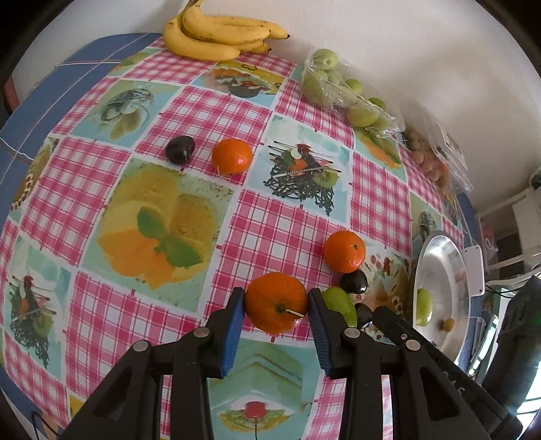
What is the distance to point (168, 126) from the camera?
18.3 centimetres

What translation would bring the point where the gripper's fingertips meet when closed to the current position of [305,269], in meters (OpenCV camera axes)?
(0.030, -0.005, 0.061)

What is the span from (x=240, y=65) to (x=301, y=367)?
1.384ft

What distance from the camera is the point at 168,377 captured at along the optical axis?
0.12 meters

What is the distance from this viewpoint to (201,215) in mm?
173

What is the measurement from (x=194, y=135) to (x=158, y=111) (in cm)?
6.5

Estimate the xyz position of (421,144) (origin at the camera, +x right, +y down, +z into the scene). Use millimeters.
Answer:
(326, -207, 341)

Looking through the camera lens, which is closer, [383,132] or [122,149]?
[122,149]

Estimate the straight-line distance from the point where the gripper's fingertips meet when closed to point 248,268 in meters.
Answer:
0.05

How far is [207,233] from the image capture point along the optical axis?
170 mm

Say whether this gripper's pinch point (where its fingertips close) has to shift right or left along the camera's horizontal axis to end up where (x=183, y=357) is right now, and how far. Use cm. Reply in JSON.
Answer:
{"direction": "left", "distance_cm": 3.2}

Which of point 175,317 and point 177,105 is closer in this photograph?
point 175,317

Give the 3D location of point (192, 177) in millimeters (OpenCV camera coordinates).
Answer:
(-76, -56, 178)

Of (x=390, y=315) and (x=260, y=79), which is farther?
(x=260, y=79)

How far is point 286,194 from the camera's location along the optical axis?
0.679 ft

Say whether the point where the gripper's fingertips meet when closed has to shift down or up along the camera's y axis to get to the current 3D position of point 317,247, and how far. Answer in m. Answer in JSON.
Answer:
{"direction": "up", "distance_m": 0.025}

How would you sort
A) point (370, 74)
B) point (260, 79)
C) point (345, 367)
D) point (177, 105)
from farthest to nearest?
point (370, 74), point (260, 79), point (177, 105), point (345, 367)

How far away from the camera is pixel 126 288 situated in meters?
0.13

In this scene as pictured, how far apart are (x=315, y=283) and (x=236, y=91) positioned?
25.7 centimetres

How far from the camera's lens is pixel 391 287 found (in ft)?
0.73

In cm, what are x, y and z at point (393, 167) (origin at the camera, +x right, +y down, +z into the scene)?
(19.7, -11.7, 28.9)

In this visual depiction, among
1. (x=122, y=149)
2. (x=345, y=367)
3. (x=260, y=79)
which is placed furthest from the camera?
(x=260, y=79)

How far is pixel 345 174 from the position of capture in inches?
9.65

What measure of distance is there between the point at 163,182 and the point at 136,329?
131 mm

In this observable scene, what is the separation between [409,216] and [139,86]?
443 mm

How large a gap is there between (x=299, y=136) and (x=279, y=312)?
0.21 meters

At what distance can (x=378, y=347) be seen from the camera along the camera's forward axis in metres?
0.07
